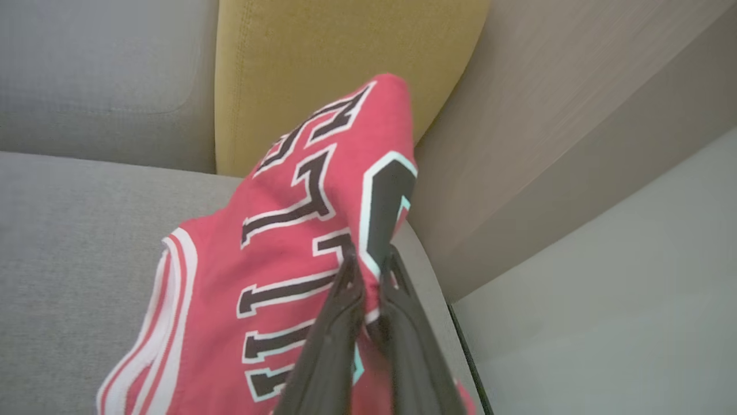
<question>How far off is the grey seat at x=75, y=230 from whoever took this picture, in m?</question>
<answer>Estimated at 0.241 m.</answer>
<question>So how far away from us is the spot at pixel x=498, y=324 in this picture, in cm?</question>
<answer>I'd estimate 43.1 cm.</answer>
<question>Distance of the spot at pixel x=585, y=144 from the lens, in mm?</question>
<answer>Close to 292 mm.</answer>
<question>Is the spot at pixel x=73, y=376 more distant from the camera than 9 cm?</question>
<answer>yes</answer>
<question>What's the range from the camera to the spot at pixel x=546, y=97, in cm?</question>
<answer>Roughly 32.4 cm from the viewpoint.</answer>
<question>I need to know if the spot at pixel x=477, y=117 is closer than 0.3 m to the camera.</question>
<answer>no</answer>
